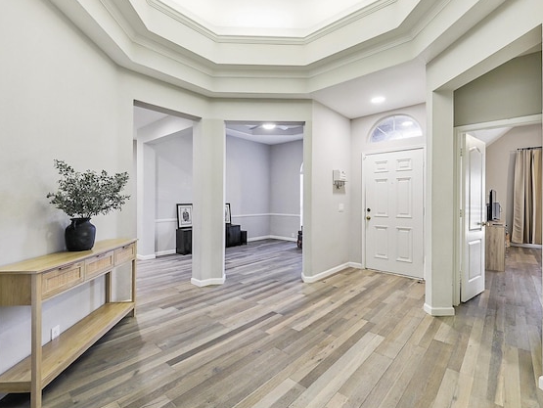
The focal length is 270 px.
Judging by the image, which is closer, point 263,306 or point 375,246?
point 263,306

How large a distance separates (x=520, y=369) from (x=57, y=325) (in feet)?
12.0

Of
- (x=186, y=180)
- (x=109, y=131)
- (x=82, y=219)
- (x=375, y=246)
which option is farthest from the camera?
(x=186, y=180)

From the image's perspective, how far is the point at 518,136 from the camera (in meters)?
6.97

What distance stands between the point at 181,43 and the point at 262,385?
350cm

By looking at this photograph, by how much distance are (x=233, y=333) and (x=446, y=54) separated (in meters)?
3.47

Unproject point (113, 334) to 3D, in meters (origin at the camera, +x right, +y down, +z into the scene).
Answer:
(-1.50, 1.24, 2.55)

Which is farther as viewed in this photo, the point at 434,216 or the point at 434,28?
the point at 434,216

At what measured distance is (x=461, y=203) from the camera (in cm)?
319

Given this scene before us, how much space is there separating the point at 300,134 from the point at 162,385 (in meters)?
6.21

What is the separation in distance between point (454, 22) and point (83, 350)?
13.1ft

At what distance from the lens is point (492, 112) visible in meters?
2.88

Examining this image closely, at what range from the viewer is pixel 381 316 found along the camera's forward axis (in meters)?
2.95

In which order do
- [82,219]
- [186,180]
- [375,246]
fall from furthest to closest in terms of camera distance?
[186,180]
[375,246]
[82,219]

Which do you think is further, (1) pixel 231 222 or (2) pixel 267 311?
(1) pixel 231 222

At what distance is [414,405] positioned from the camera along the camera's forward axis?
1.69 meters

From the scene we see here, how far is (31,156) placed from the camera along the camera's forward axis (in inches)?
75.5

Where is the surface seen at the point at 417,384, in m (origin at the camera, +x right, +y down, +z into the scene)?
(1.02, 1.26, 1.89)

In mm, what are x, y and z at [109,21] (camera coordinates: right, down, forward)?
(-1509, -1701, 2429)

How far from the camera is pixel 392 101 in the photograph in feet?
13.3

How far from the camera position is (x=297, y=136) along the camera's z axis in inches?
292

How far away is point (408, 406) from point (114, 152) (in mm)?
3427

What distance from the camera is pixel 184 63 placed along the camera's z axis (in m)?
3.33
